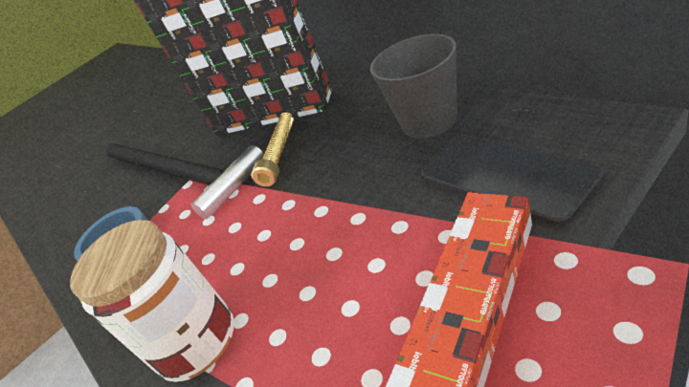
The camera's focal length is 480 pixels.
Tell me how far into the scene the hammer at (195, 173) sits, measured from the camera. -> Looks like 61.4 cm.
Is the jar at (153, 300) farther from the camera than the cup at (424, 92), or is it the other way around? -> The cup is the more distant one.
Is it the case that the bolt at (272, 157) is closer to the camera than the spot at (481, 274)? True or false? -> False
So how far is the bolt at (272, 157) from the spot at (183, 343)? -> They're about 26.9 cm apart.
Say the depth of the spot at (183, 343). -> Roughly 37.1 cm.
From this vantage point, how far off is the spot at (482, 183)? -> It's about 44.8 cm away.
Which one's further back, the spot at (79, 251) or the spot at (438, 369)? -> Probably the spot at (79, 251).
